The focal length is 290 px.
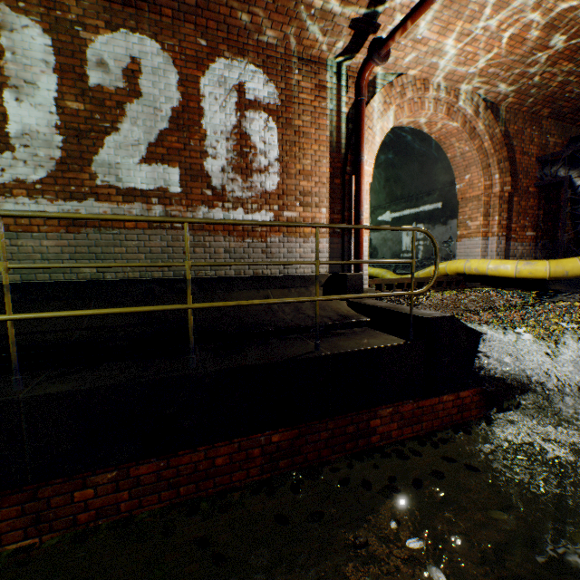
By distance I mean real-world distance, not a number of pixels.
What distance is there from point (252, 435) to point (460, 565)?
397cm

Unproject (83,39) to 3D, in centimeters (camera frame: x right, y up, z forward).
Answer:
(-275, 334, 387)

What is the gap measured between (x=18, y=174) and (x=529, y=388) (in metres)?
8.02

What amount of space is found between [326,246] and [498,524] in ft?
17.6

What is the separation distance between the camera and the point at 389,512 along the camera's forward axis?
3.54 metres

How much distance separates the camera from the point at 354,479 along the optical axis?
10.9 ft

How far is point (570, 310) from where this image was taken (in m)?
5.32

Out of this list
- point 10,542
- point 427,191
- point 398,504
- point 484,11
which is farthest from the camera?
point 427,191

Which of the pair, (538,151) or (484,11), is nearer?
(484,11)

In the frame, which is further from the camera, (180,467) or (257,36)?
(257,36)

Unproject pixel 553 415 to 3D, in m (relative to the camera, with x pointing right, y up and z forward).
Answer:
(4.50, -2.14, 4.95)

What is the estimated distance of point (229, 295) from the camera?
4570mm

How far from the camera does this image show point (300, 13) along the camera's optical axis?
4.29m

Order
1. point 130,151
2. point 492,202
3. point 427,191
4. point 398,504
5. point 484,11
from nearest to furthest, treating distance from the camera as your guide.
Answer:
point 398,504, point 130,151, point 484,11, point 492,202, point 427,191

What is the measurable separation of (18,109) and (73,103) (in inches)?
24.5

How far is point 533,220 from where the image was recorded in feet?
24.5

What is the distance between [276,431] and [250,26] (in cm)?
566

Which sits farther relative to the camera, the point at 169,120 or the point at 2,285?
the point at 169,120

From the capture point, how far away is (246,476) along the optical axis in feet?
9.30

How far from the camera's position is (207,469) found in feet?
8.82

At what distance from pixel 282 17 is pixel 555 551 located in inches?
394

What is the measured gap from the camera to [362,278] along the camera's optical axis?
506 cm

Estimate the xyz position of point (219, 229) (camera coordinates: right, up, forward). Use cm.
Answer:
(-114, 98, 471)
